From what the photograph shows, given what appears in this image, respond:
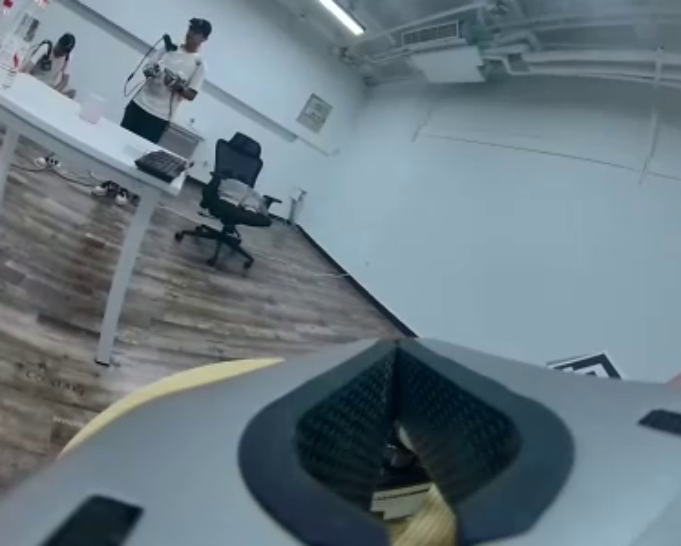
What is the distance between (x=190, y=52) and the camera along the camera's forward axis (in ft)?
6.042

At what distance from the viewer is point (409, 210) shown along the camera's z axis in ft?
10.631

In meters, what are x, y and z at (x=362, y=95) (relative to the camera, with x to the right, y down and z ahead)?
(0.314, -3.422, 4.633)

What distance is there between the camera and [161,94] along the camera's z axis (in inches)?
73.03

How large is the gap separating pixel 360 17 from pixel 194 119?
295.6 centimetres

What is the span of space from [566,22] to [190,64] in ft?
11.680

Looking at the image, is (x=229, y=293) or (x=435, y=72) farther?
(x=435, y=72)

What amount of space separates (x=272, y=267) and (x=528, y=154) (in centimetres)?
291.8

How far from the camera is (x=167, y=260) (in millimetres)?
2008

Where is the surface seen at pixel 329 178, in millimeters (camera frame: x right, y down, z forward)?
(-239, -1707, 4853)

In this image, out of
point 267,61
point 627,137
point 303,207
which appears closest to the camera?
point 627,137

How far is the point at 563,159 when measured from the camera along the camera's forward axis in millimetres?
1854

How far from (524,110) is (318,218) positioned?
3.619m

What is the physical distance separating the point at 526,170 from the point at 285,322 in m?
2.556

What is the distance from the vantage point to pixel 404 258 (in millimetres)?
3183

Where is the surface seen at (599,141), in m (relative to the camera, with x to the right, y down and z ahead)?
(2.289, -1.052, 1.569)

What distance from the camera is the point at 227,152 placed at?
2595mm

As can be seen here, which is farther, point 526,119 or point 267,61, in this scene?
point 267,61

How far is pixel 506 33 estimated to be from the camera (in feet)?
5.735

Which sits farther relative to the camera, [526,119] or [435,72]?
[435,72]

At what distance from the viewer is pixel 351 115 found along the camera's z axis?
475.4 cm

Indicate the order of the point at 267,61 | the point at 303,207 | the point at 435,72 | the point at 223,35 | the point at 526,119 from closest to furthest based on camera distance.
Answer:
the point at 526,119, the point at 435,72, the point at 223,35, the point at 267,61, the point at 303,207

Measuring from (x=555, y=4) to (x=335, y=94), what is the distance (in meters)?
3.928
